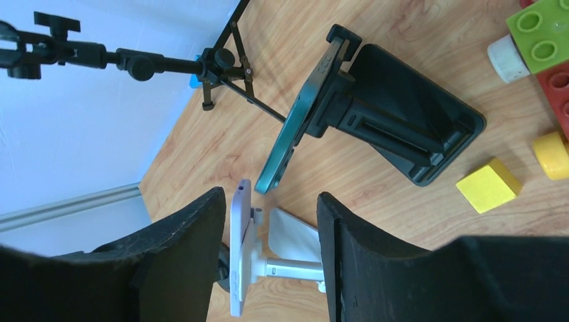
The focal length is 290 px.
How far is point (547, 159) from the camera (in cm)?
16.3
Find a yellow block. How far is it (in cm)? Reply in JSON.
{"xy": [488, 186], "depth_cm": 18.4}
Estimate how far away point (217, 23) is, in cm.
37.0
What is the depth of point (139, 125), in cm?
51.0
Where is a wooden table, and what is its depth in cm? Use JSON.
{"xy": [402, 27], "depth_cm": 22.7}
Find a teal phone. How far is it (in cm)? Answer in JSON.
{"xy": [300, 114], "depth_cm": 15.3}
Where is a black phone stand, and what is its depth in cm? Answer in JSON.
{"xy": [409, 127], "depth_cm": 19.6}
